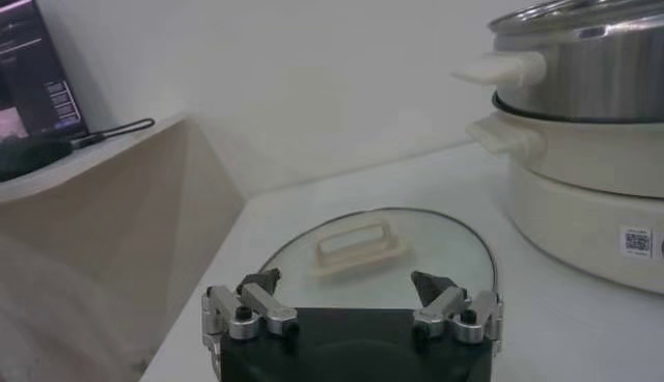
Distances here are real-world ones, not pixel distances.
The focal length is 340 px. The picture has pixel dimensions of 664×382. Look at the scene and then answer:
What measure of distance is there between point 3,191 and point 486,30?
0.693 m

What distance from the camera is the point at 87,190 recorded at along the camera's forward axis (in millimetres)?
726

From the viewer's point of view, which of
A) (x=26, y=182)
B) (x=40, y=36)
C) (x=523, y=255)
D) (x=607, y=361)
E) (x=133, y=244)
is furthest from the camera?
(x=133, y=244)

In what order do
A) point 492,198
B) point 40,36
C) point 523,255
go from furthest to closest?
1. point 40,36
2. point 492,198
3. point 523,255

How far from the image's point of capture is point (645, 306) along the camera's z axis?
0.261 meters

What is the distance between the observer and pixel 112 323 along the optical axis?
0.868m

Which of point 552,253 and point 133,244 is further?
point 133,244

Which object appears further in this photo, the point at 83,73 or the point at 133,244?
the point at 133,244

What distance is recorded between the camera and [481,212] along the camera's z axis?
1.415 feet

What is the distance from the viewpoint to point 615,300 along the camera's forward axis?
27.2 cm

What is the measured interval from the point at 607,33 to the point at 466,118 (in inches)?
16.32

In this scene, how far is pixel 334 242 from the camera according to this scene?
363 millimetres

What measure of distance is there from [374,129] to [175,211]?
456mm

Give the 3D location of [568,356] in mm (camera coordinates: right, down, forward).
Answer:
(170, 115, 244)

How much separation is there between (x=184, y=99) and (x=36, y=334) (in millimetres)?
756

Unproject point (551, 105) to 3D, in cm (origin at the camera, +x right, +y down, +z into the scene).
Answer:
(16.8, -7.0, 25.9)

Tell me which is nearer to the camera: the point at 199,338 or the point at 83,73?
the point at 199,338

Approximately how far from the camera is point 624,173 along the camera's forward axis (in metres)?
0.239

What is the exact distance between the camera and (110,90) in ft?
2.131

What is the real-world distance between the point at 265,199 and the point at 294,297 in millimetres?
325

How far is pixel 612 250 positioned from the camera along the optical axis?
26.6 cm

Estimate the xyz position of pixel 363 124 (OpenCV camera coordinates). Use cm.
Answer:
(5.9, -13.5, 63.8)

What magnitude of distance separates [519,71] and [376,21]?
377 millimetres
